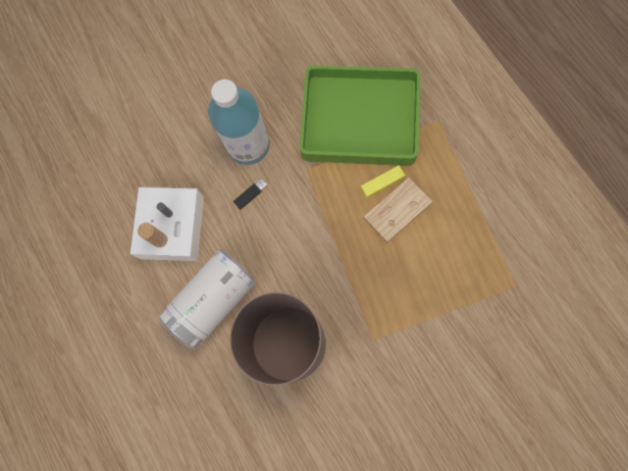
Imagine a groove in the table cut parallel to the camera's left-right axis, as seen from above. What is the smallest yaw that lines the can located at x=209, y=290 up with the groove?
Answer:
about 49 deg
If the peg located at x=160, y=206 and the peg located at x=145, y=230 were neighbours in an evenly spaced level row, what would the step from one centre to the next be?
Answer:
about 1.5 in
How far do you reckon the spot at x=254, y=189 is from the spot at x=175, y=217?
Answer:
about 4.6 in
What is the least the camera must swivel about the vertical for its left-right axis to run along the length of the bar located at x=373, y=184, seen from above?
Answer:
about 29 deg
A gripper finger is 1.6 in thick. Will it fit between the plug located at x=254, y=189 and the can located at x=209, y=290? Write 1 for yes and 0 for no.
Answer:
1
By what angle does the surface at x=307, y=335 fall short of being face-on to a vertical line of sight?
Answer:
about 0 deg
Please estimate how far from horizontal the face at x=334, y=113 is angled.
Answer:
about 0 deg
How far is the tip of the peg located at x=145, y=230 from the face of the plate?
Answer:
about 2.2 in
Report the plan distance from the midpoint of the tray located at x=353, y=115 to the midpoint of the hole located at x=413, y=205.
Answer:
about 6.0 in
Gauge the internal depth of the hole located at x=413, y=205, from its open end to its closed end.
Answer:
about 0.2 in
